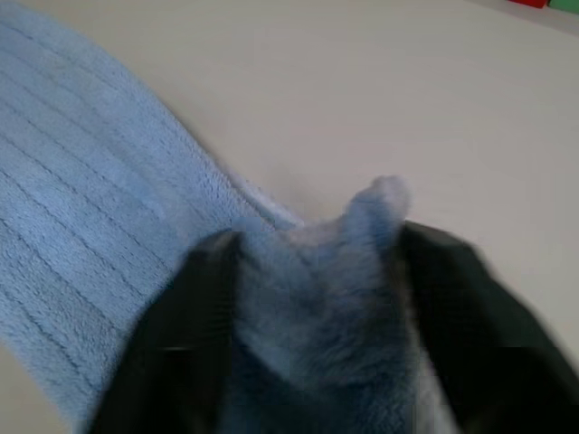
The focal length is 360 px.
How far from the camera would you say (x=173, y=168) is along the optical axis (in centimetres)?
12.0

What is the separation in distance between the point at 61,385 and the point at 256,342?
0.170ft

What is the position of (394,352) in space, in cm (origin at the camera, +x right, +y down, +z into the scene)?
(2.4, 3.0, 7.9)

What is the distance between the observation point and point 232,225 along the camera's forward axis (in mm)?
105

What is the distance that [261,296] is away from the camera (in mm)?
91

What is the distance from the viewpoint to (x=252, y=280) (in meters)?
0.094

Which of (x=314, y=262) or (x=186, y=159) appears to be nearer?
(x=314, y=262)

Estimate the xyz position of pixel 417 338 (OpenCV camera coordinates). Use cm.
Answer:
(2.9, 2.8, 7.9)

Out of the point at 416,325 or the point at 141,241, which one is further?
the point at 141,241

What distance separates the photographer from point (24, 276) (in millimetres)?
102

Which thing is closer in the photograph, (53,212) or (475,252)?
(475,252)

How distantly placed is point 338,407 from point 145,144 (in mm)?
104

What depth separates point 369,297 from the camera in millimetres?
83

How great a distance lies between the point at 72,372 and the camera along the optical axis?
0.090 m

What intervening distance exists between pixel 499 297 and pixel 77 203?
0.122 m

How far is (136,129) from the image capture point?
5.12 inches

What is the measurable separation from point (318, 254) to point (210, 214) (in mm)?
38

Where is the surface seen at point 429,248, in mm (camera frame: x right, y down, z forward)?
(32, 7, 78)

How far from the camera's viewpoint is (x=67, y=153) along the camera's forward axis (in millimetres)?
128

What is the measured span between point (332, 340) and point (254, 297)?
23mm

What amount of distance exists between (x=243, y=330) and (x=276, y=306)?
1.0cm
